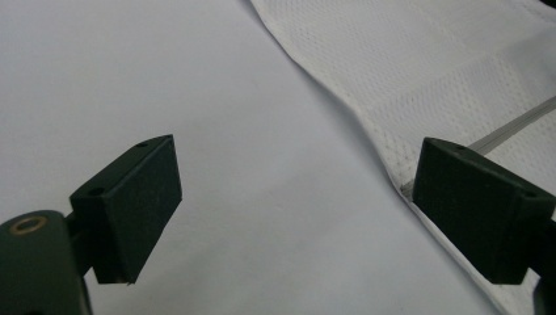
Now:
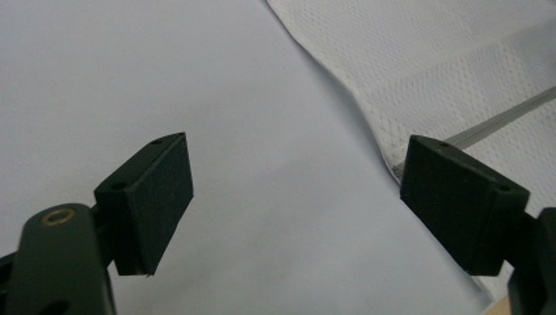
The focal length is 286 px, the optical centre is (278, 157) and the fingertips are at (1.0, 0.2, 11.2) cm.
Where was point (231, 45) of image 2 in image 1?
[227, 65]
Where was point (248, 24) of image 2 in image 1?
[244, 44]
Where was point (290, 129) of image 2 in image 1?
[291, 150]
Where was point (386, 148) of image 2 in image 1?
[392, 167]
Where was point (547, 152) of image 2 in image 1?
[552, 165]
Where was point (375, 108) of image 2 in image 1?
[378, 126]
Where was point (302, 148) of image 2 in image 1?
[304, 170]
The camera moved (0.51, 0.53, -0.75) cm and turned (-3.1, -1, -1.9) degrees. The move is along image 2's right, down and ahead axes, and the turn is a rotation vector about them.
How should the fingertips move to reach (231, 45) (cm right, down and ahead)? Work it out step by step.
Match in image 1: (227, 65)
Lens distortion: small
Corrected for the turn = (227, 65) rotated by (3.1, 1, 1.9) degrees = (235, 46)
Disparity in x = 235 - 231 = 4 px, too small to triangulate
Depth by eye: about 22.5 cm
Right of the camera = (x - centre x) * depth / focal length = (231 - 278) * 22.5 / 286 = -3.7 cm
Down from the camera = (y - centre y) * depth / focal length = (45 - 157) * 22.5 / 286 = -8.8 cm
Offset = (right, down, depth) - fingertips = (-3.7, -8.8, 22.5) - (1.0, 0.2, 11.2) = (-4.7, -9.0, 11.3) cm
Would the fingertips close on that exact spot? no
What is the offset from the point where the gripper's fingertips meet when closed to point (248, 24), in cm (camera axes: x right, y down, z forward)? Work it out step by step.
Match in image 1: (244, 44)
Lens distortion: small
Corrected for the turn = (244, 44) rotated by (3.1, 1, 1.9) degrees = (252, 25)
Disparity in x = 252 - 248 = 4 px, too small to triangulate
Depth by eye: about 24.1 cm
Right of the camera = (x - centre x) * depth / focal length = (248 - 278) * 24.1 / 286 = -2.5 cm
Down from the camera = (y - centre y) * depth / focal length = (24 - 157) * 24.1 / 286 = -11.2 cm
Offset = (right, down, depth) - fingertips = (-2.5, -11.2, 24.1) - (1.0, 0.2, 11.2) = (-3.5, -11.4, 12.9) cm
Would the fingertips close on that exact spot? no
